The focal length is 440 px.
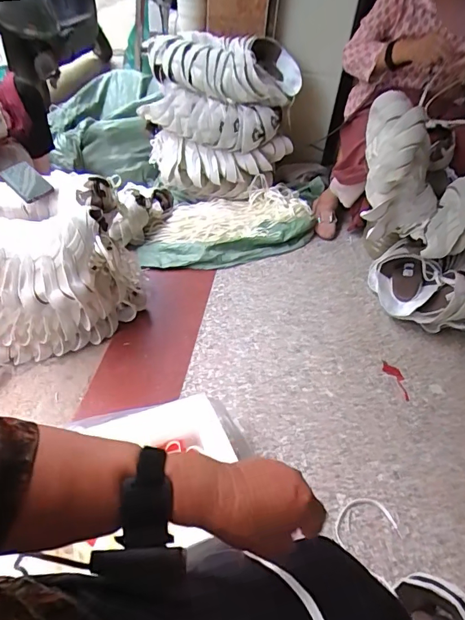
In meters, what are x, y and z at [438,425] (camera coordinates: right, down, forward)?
(0.482, 0.270, 1.022)

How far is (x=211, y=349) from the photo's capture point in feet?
3.758

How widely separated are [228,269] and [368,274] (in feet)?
1.427

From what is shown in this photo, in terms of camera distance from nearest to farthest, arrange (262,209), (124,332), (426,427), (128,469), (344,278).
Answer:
(128,469) < (426,427) < (124,332) < (344,278) < (262,209)

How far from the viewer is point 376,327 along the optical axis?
4.042 feet

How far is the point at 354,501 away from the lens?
87.8 centimetres

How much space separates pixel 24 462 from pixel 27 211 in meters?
0.952

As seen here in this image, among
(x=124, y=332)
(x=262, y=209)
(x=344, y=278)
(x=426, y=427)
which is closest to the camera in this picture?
(x=426, y=427)

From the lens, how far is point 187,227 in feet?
4.938

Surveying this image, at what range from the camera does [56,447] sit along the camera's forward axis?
13.00 inches

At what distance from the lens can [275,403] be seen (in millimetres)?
1028

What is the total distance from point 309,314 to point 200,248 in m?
0.392

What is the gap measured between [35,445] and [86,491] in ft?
0.169

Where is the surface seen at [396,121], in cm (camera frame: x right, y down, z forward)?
(40.7, -46.7, 108.2)

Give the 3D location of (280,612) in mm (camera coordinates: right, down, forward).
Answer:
(39, 242, 350)

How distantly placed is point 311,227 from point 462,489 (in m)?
0.910

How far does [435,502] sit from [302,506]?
26.85 inches

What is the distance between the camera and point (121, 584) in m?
0.383

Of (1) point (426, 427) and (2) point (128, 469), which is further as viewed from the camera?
(1) point (426, 427)

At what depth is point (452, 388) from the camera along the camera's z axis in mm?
1099

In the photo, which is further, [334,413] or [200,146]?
[200,146]

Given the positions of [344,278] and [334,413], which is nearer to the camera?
[334,413]

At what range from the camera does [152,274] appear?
1358 mm
